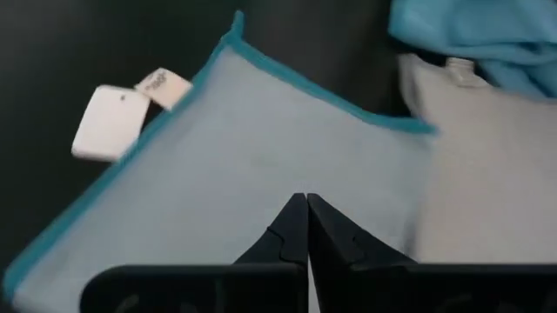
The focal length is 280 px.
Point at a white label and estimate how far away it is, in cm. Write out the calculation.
Location: (109, 129)
Edges: (84, 115), (138, 136)
Apparent span = √((138 − 84)² + (136 − 115)²) = 58 px
Real span ≈ 3.7 cm
Depth = focal length × real span / apparent span = 280 × 3.7 / 58 = 17.9 cm
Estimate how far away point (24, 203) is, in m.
0.152
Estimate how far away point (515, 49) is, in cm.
26.3
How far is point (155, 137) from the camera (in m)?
0.183
